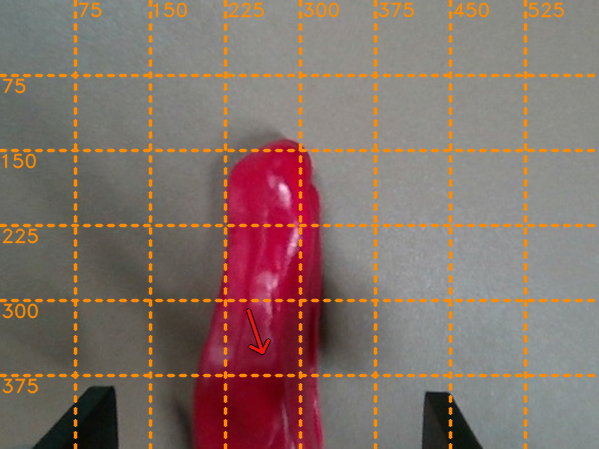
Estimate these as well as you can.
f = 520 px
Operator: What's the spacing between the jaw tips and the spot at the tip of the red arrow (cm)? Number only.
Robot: 4.0
